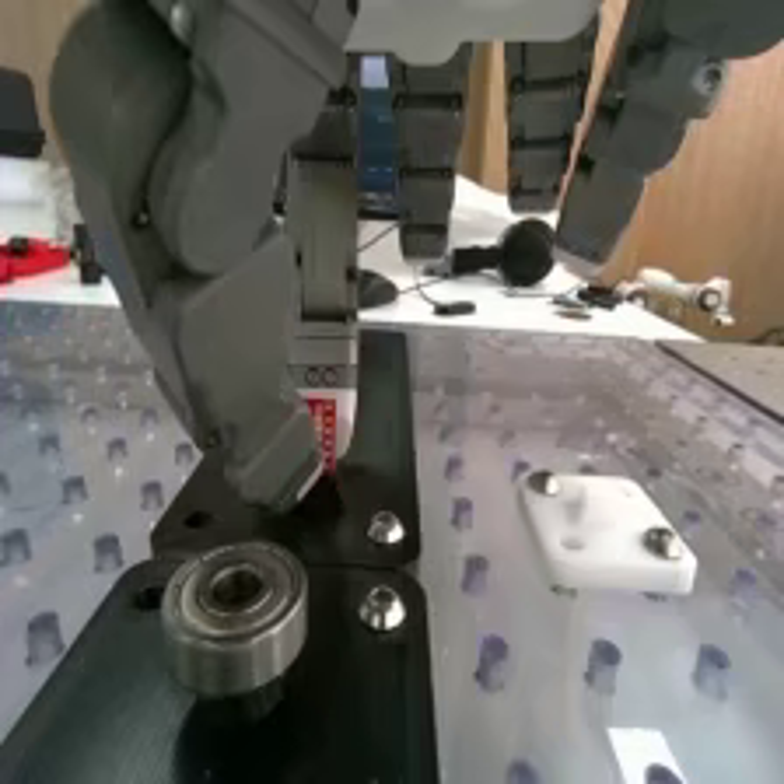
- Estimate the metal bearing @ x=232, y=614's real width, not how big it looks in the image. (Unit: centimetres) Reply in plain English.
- The breadth of the metal bearing @ x=232, y=614 is about 2.3 centimetres.
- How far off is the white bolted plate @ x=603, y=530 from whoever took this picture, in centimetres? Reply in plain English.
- The camera is separated from the white bolted plate @ x=603, y=530 by 13.5 centimetres.
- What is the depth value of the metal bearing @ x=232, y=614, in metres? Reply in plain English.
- The metal bearing @ x=232, y=614 lies at roughly 0.077 metres from the camera.
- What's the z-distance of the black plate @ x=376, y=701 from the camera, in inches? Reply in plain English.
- The depth of the black plate @ x=376, y=701 is 3.3 inches.
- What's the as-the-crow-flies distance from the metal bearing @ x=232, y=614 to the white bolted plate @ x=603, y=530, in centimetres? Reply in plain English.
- Straight-line distance, the metal bearing @ x=232, y=614 to the white bolted plate @ x=603, y=530: 10.2 centimetres.
